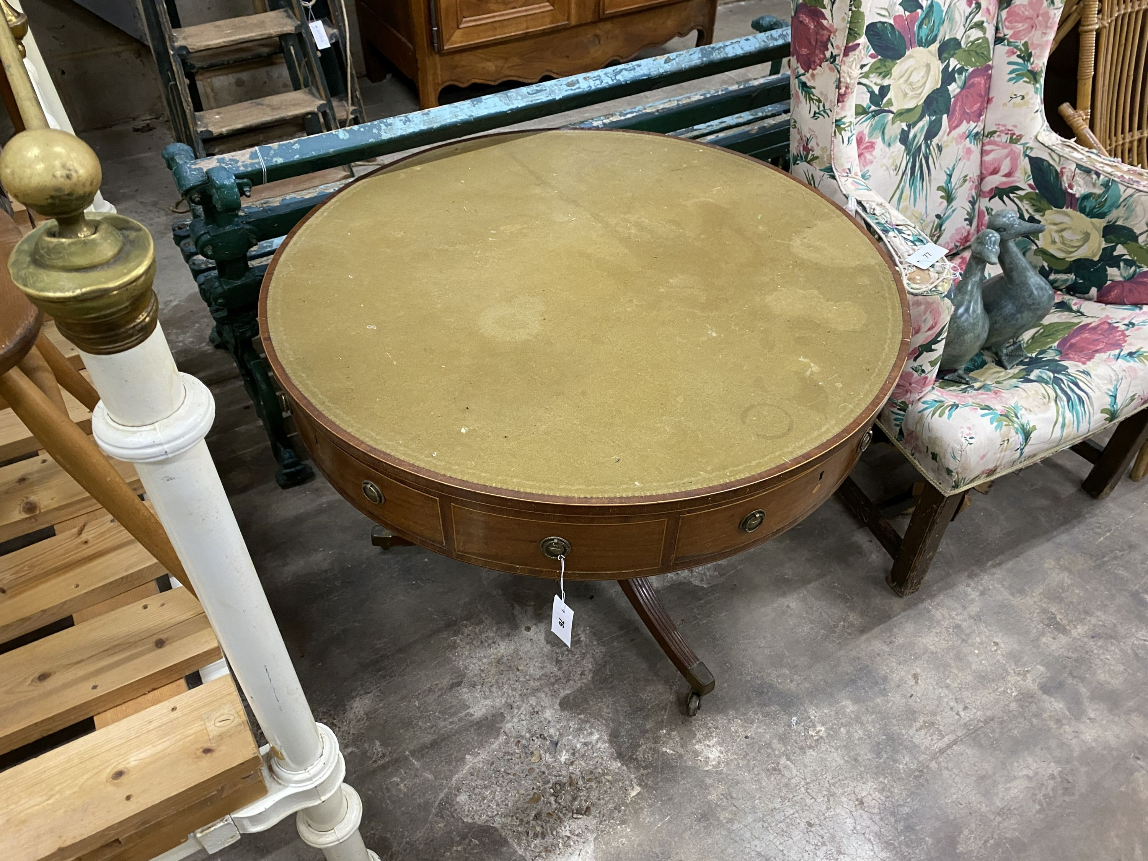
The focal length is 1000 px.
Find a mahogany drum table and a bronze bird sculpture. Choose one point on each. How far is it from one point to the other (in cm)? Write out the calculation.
Mahogany drum table: pixel (586, 355), depth: about 149.5 cm
Bronze bird sculpture: pixel (1014, 291), depth: about 191.4 cm
Offset in the image plane: about 84.1 cm
Depth offset = 191.4 - 149.5 = 41.9 cm
Total distance = sqrt(offset in the image plane^2 + depth offset^2) = sqrt(84.1^2 + 41.9^2) = 94.0 cm
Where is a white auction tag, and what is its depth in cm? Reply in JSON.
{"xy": [560, 607], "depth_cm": 149.9}
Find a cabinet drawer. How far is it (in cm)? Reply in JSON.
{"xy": [581, 537], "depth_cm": 135.8}
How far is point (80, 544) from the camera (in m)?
1.55
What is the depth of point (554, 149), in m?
1.99
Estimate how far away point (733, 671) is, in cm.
193.5
